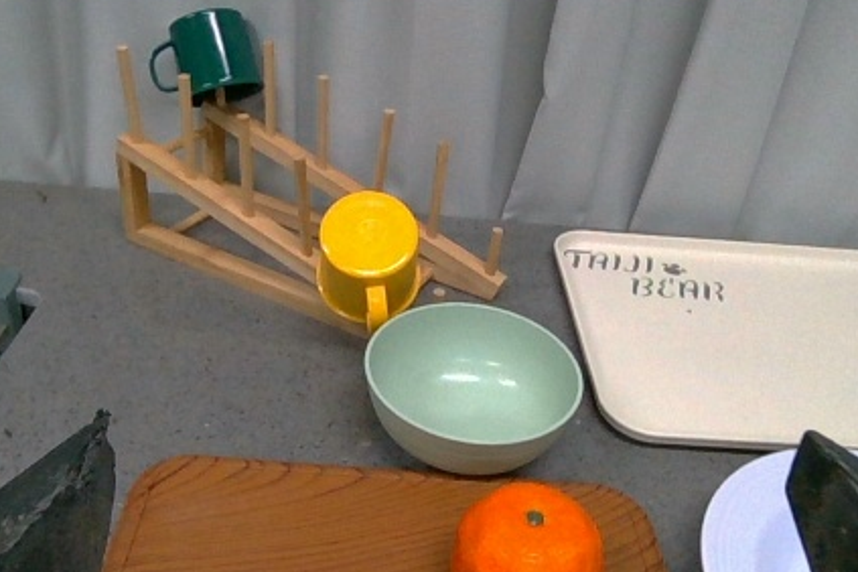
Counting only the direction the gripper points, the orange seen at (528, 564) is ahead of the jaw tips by 0.178 meters.
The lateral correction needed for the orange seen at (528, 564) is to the right.
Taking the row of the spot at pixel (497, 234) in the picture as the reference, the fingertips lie below it.
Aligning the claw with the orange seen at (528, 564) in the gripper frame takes 0.061 meters to the right and 0.216 meters down.
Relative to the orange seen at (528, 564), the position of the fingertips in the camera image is higher.
